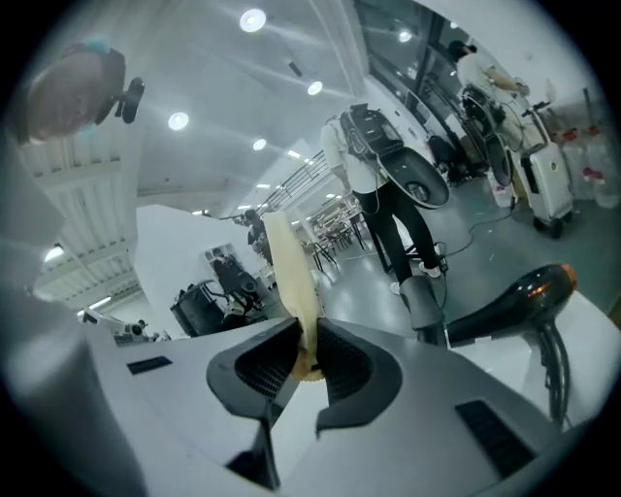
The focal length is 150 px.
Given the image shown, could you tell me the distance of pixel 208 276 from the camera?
3.16m

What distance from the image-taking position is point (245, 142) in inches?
190.78

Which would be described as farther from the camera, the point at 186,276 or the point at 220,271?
the point at 186,276

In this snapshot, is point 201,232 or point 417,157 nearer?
point 417,157

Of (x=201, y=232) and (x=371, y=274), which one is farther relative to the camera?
(x=201, y=232)

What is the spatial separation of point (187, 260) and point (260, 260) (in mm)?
2326

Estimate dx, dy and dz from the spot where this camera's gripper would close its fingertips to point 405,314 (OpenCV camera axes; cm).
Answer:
(67.6, 43.1, 74.9)

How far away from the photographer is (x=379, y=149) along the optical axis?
2.395ft

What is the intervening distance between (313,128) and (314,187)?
8.853 feet

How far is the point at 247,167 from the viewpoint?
6140mm

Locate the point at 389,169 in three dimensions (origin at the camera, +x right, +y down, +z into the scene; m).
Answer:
(0.454, -0.428, 0.709)

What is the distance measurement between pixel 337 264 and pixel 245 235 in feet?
12.15

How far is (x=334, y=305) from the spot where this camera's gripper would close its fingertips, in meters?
1.62

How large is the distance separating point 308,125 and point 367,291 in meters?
6.77

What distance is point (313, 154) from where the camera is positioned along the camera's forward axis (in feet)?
20.95

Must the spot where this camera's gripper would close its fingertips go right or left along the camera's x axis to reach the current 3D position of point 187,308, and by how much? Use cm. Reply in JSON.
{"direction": "left", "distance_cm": 187.7}

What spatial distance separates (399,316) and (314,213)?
6289mm

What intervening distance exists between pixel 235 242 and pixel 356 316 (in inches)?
177.09

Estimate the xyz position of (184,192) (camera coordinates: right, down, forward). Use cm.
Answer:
(-562.6, -239.7, 526.1)

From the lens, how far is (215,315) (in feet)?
6.39

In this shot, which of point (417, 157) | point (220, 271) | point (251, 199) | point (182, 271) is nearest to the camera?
point (417, 157)

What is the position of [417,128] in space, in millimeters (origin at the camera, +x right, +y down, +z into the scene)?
(3182, -3419, 2996)

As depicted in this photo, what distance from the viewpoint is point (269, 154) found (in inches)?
235.71

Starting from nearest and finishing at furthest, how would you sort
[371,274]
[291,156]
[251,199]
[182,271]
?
1. [371,274]
2. [182,271]
3. [291,156]
4. [251,199]

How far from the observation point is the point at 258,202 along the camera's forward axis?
7.71 m

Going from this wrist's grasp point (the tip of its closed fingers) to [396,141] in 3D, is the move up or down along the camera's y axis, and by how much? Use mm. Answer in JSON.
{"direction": "up", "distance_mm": 703}

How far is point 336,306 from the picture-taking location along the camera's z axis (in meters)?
1.53
